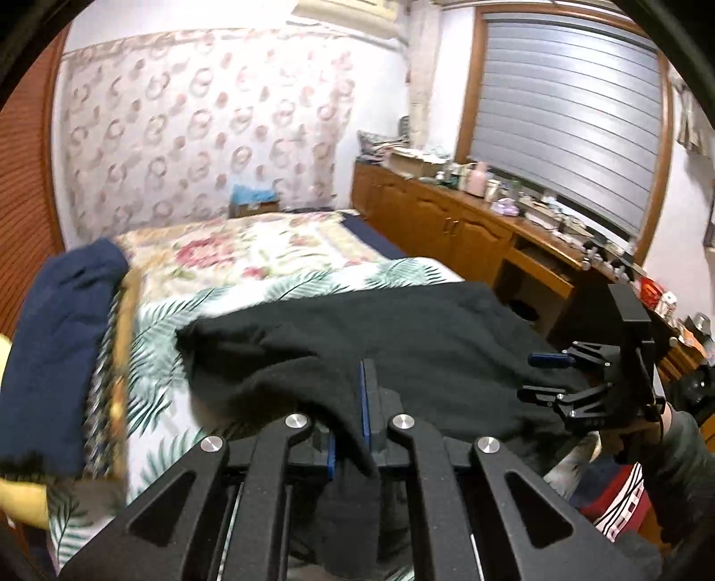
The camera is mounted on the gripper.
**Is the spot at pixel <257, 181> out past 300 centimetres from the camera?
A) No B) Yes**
A) No

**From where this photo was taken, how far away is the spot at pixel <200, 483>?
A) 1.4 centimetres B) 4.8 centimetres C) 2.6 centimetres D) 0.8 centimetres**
B) 4.8 centimetres

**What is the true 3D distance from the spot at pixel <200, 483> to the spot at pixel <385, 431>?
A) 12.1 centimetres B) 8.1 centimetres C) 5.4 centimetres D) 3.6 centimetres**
C) 5.4 centimetres

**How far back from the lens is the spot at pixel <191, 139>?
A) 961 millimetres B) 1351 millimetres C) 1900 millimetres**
B) 1351 millimetres

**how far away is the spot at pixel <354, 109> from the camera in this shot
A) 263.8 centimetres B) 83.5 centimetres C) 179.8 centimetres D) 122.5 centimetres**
C) 179.8 centimetres

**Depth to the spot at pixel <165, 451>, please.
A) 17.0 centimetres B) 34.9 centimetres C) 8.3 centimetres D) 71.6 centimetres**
A) 17.0 centimetres

